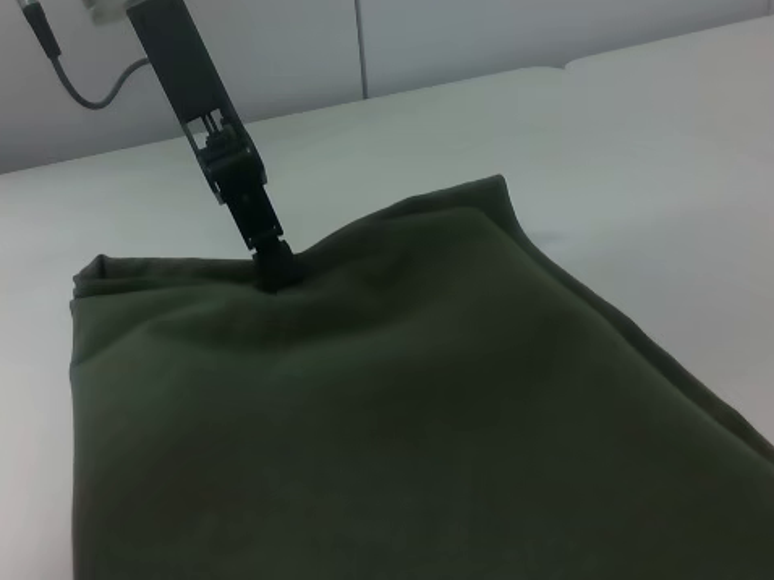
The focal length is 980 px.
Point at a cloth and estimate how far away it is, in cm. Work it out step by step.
Location: (438, 410)
Endpoints: (72, 379), (695, 379)
Apparent span = 695 - 72 = 623 px
Physical span ≈ 26.2 cm
Distance = focal length * physical span / apparent span = 980 * 26.2 / 623 = 41.2 cm
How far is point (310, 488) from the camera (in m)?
0.35
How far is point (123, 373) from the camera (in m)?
0.43
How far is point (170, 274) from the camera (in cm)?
52.5
